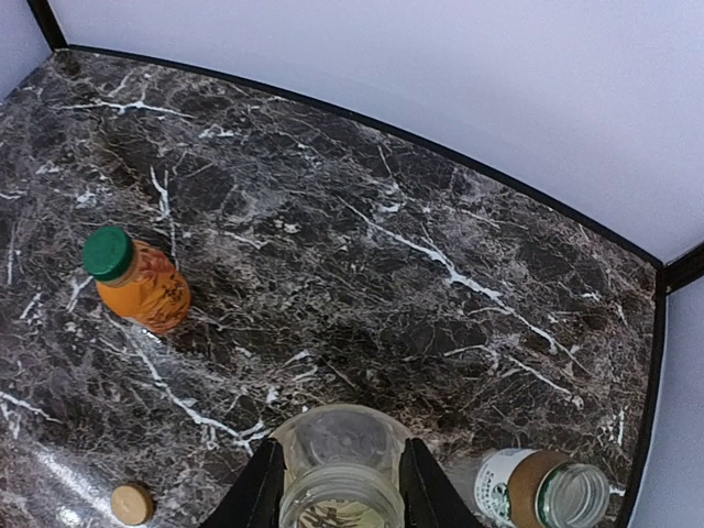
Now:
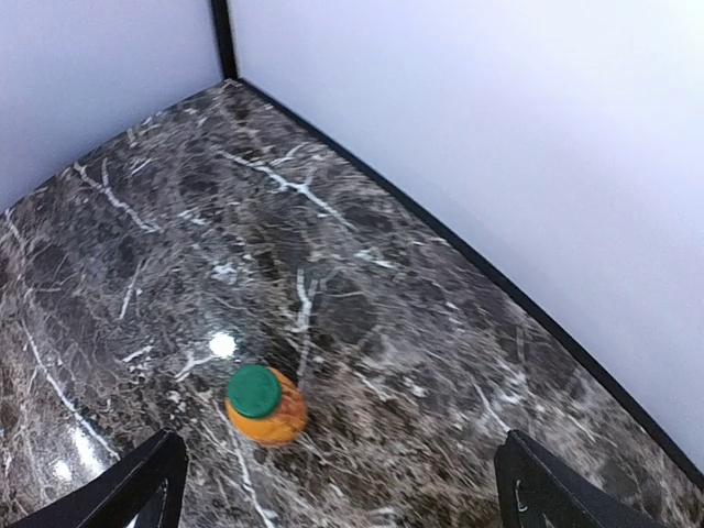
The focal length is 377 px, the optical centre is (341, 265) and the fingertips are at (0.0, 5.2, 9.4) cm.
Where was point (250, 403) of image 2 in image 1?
[104, 261]
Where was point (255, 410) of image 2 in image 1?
[110, 266]
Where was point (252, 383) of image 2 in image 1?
[102, 242]
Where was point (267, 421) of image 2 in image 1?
[133, 282]
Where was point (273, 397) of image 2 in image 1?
[123, 248]
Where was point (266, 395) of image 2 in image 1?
[116, 248]
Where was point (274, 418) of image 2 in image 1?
[138, 277]
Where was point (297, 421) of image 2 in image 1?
[169, 281]
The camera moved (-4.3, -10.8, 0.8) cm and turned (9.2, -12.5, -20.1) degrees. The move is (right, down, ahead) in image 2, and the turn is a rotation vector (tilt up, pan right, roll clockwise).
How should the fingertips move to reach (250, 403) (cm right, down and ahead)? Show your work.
In image 1: (104, 261)
Lens distortion: too large to triangulate
Estimated depth ≈ 24.8 cm
Right of the camera ≈ -6.4 cm
Down from the camera ≈ 9.7 cm
From the fingertips = (right, down, depth) - fingertips = (-6.4, 9.7, 24.8) - (0.0, 5.2, 9.4) = (-6.4, 4.5, 15.4) cm
Between the fingers? no
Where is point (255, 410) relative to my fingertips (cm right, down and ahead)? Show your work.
In image 1: (110, 266)
Lens distortion: too large to triangulate
Estimated depth ≈ 24.4 cm
Right of the camera ≈ -6.0 cm
Down from the camera ≈ 10.1 cm
From the fingertips = (right, down, depth) - fingertips = (-6.0, 10.1, 24.4) - (0.0, 5.2, 9.4) = (-6.0, 4.9, 15.0) cm
Between the fingers? no
